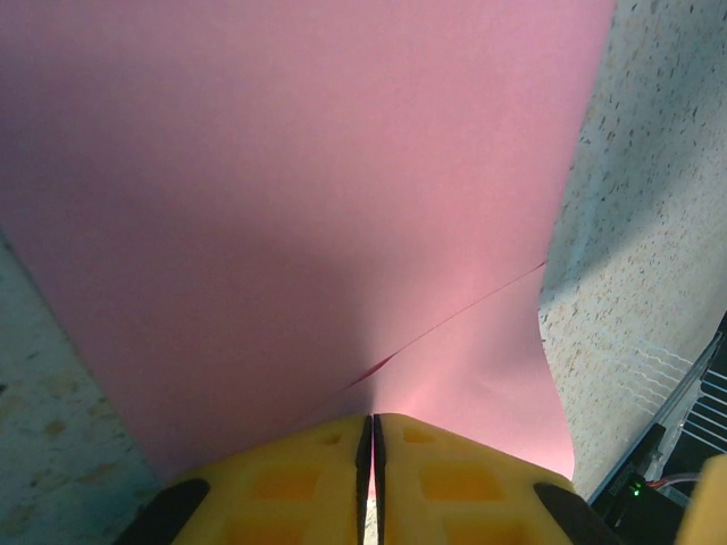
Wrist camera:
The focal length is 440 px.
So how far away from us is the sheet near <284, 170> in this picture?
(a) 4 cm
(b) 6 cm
b

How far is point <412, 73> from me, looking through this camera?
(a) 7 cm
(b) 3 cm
a

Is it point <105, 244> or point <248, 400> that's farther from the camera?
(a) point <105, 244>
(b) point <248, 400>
b

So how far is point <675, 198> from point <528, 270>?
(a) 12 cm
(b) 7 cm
a

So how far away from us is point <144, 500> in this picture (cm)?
6 cm

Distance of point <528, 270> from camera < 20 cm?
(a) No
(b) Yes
b

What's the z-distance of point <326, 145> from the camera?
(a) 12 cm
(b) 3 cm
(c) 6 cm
c

